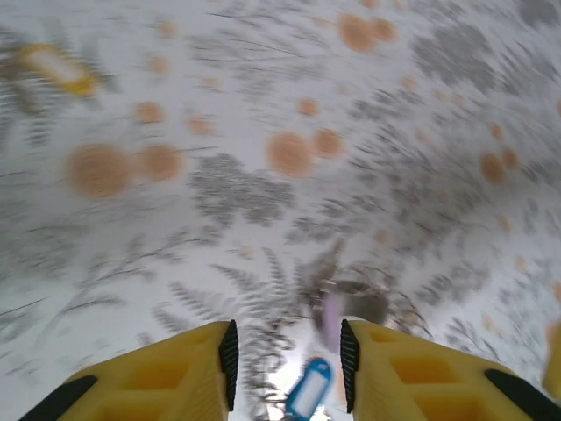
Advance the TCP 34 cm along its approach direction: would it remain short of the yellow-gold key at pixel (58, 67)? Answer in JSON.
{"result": false}
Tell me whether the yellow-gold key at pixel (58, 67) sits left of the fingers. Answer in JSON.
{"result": true}
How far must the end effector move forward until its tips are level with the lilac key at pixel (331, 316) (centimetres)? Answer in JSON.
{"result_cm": 14.1}
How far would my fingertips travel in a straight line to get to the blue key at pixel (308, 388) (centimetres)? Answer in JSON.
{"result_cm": 18.7}
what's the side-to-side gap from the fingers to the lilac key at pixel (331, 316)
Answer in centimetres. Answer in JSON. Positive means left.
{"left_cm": -3.7}
